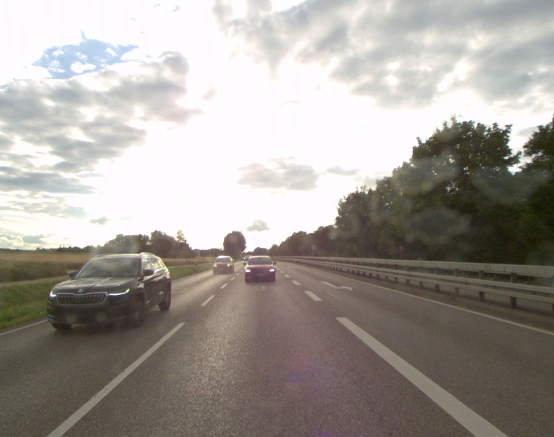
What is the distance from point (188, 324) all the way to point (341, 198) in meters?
61.1

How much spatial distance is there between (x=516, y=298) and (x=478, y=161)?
26517mm

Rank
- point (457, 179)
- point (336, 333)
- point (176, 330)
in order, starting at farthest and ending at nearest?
1. point (457, 179)
2. point (176, 330)
3. point (336, 333)

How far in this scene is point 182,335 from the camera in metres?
7.71

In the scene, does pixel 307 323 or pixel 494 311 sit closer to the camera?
pixel 307 323

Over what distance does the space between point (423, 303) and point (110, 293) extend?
29.9 ft

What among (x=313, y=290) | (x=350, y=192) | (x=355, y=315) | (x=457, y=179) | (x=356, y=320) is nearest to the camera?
(x=356, y=320)

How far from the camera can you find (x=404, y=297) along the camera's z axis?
1343cm

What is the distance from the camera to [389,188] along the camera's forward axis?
4999 centimetres

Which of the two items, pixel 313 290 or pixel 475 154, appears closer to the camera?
pixel 313 290

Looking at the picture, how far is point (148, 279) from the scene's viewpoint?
8.63 metres

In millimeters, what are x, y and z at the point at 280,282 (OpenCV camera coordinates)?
(184, 3648, 21340)

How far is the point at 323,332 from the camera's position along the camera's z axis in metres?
7.68

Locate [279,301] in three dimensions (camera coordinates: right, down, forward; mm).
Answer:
(53, 2858, 12719)

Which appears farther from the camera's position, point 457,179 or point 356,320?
point 457,179

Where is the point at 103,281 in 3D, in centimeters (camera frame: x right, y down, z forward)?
(-451, 164, 949)

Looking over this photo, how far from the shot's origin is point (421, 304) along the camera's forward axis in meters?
11.6

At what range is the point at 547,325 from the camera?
25.7 ft

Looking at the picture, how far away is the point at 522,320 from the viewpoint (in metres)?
8.19

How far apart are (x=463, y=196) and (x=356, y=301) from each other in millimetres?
23634

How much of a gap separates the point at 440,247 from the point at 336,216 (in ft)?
94.7

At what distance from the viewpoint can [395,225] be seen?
42.5 metres

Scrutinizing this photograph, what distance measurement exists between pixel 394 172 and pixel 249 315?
152 ft
